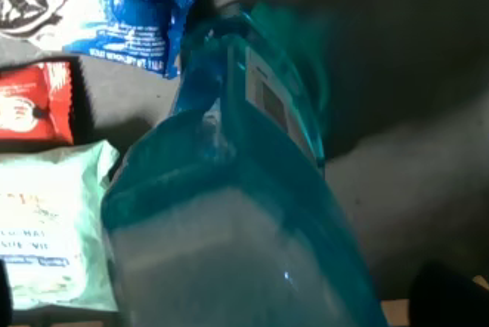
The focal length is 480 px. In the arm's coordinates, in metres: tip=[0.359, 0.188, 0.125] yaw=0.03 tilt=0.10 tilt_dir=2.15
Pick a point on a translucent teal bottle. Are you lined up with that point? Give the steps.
Translucent teal bottle: at (248, 301)
Spot straight below the gripper: (219, 107)
Offset right in the image ≈ 0.008 m
Offset up in the image ≈ 0.020 m (measured in the arm's xy plane; from this camera angle, the point appears below the landing spot)
Image right, in the arm's axes = (cos(yaw), sin(yaw)) = (cos(0.03), sin(0.03)) = (1.000, 0.030)
Image up, in the arm's axes = (-sin(yaw), cos(yaw)) = (-0.030, 1.000)
Move = offset right × image right + offset up × image up = 0.008 × (1.000, 0.030) + 0.020 × (-0.030, 1.000) = (0.007, 0.020) m
Target = tip + move = (0.359, 0.188) + (0.007, 0.020) = (0.366, 0.208) m
Distance to move = √(0.007² + 0.020²) = 0.021 m
Lined up (within 0.02 m)? 0.021 ≥ 0.02, so no
